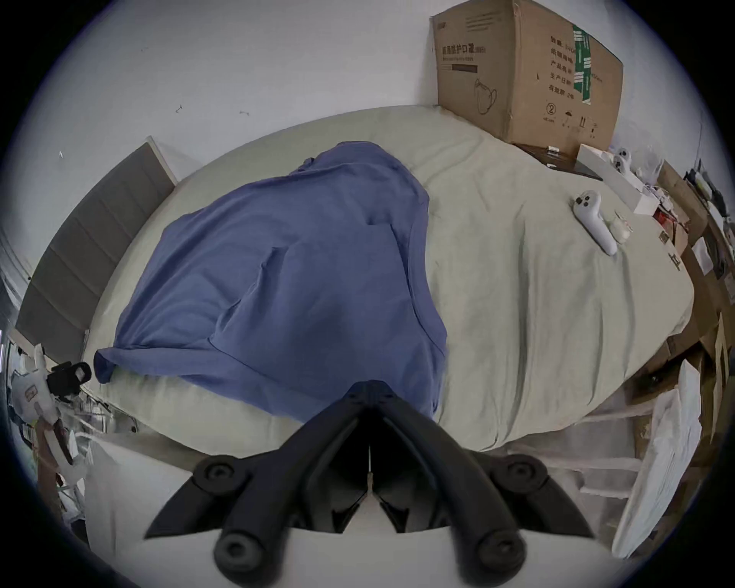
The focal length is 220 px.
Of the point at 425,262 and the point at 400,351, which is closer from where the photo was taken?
the point at 400,351

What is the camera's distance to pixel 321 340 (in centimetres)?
18.7

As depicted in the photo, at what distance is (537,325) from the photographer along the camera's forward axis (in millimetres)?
169

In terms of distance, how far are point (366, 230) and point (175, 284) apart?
13.24 inches

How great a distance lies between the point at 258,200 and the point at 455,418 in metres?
0.451

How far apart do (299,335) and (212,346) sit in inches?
4.40

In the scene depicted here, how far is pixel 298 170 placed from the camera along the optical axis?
14.23 inches

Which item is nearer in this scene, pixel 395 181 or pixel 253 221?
pixel 395 181

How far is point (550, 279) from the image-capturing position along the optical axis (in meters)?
0.191

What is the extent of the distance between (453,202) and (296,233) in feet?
0.746

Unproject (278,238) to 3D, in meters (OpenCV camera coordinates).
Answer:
(-0.127, -0.079, 0.286)

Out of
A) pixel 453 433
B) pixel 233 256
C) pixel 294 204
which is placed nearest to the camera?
pixel 453 433

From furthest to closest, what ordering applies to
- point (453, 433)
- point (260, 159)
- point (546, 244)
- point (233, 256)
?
point (260, 159) > point (233, 256) > point (546, 244) > point (453, 433)

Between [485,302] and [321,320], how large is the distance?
15.8 cm

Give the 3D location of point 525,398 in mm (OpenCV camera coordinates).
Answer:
(133, 88, 139)

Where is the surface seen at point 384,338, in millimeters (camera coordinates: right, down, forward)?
(14, 37, 178)

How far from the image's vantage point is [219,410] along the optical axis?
16.8cm

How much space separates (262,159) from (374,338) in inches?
26.40

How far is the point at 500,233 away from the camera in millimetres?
237

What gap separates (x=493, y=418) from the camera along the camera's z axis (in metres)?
0.137

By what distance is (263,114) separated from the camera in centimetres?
72.4

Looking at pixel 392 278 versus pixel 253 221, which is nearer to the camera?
pixel 392 278

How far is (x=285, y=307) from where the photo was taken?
0.211 m
